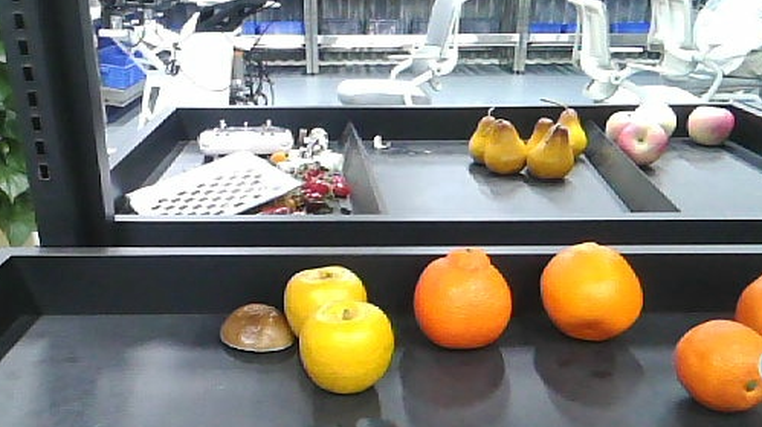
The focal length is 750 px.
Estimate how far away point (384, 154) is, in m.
1.408
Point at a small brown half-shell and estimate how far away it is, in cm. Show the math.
Location: (257, 328)
Opposite edges: (220, 328), (289, 328)
Apparent span = 289 - 220 = 69 px
Real span ~ 6.7 cm
Distance from the camera = focal length * real span / apparent span = 750 * 6.7 / 69 = 72.8 cm
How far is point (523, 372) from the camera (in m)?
0.678
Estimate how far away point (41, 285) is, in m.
0.773
